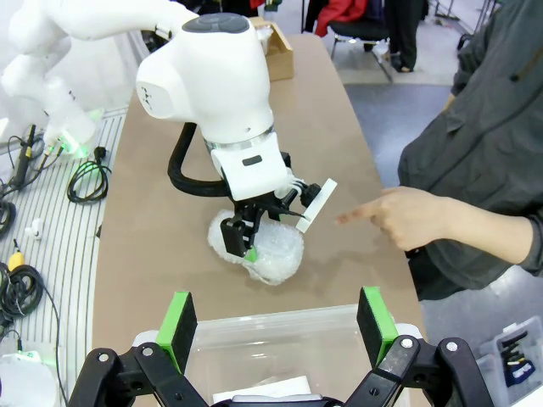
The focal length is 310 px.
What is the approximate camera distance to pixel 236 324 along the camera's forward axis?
15.53 inches

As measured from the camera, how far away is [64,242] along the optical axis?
72.4 centimetres

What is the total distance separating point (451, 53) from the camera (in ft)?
8.185

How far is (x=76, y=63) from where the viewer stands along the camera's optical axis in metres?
1.580

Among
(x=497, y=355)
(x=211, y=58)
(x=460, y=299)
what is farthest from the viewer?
(x=460, y=299)

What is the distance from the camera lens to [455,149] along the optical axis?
543 mm

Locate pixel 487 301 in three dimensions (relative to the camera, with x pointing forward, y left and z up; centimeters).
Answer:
(132.3, -115.5, -49.2)

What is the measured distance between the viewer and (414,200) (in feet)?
1.267

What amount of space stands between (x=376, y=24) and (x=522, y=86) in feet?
6.602

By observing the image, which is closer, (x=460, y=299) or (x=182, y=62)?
(x=182, y=62)

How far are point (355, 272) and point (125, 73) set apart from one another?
6.493 ft

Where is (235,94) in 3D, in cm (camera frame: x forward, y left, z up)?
(29.5, 3.6, 11.5)

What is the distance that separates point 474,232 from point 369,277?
8.05 inches

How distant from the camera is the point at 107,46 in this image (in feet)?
5.127

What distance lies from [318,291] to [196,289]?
21.2 centimetres

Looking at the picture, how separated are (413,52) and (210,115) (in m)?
2.537

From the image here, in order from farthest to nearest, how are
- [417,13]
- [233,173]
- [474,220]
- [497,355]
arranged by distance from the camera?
[417,13] → [497,355] → [474,220] → [233,173]

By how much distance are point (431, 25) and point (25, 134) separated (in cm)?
388.9

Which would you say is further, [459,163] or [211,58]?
[459,163]

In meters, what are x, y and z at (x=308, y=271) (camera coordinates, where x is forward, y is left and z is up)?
(0.529, -0.064, -0.108)

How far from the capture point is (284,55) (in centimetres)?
73.2

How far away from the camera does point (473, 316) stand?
4.244 ft

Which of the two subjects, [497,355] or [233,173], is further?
[497,355]
